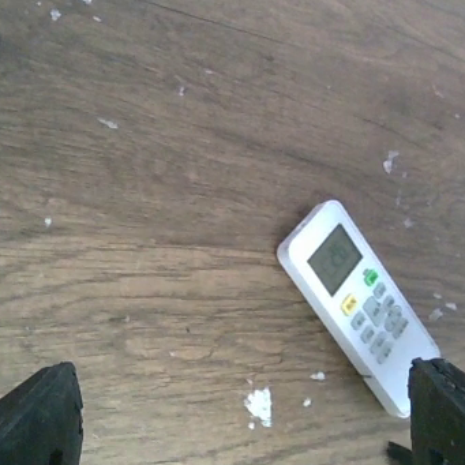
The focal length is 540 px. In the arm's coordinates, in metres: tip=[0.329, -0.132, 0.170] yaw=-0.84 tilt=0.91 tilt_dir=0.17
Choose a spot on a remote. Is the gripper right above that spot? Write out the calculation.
Remote: pixel (325, 255)
Where the gripper would land: (30, 376)
Gap right in the image: about 0.154 m
Gap up in the image: about 0.064 m
Image right, in the arm's axes = (cos(yaw), sin(yaw)) = (cos(-0.84), sin(-0.84)) = (0.667, -0.745)
Image up, in the arm's axes = (-sin(yaw), cos(yaw)) = (0.745, 0.667)
Move = gap right * image right + gap up * image up = 0.154 * (0.667, -0.745) + 0.064 * (0.745, 0.667) = (0.150, -0.072) m
Goal = tip + move = (0.329, -0.132) + (0.150, -0.072) = (0.479, -0.204) m
Length of the move = sqrt(0.150^2 + (-0.072)^2) = 0.166 m
Lined up (within 0.02 m)? 0.166 >= 0.02, so no
